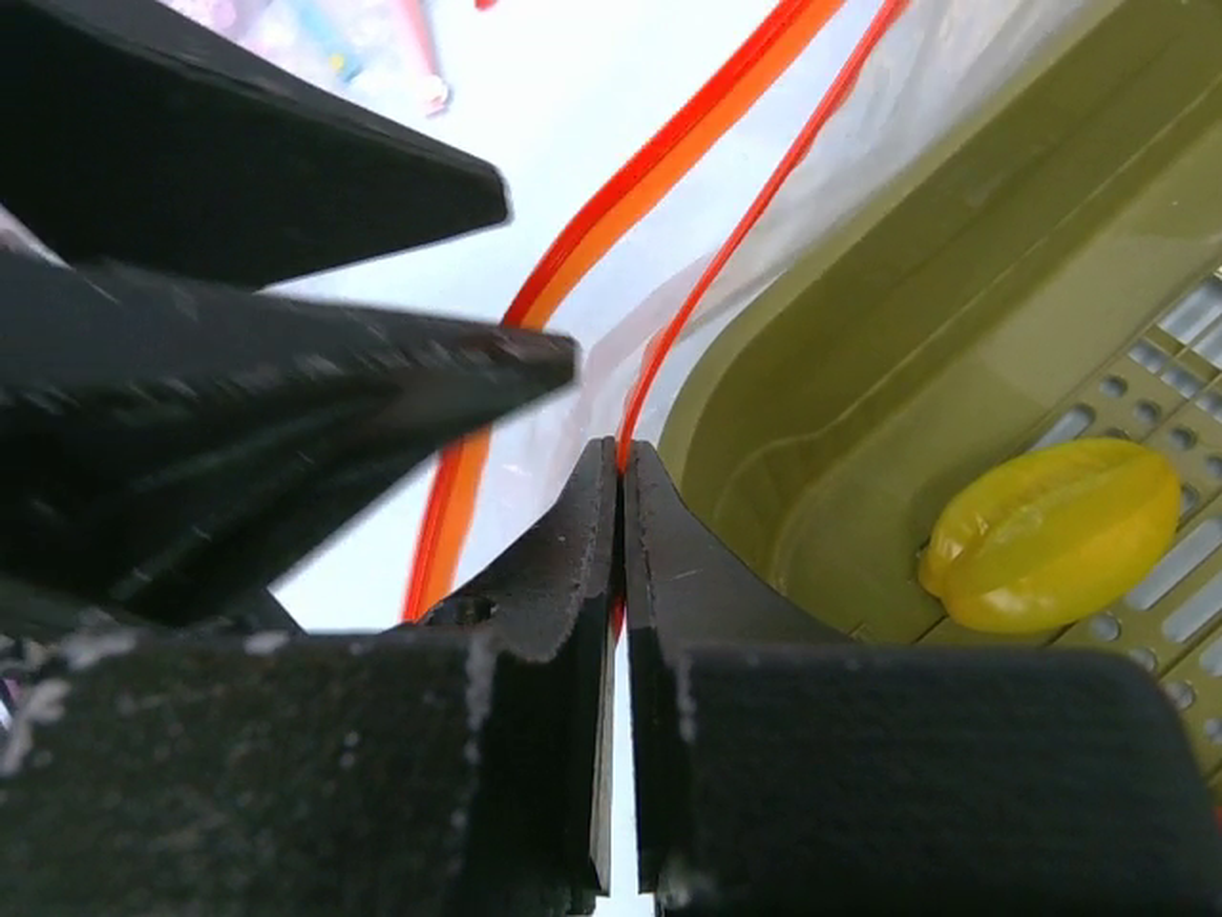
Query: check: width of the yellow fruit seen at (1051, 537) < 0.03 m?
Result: no
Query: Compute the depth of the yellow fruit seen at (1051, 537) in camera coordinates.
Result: I'd estimate 23.9 cm.
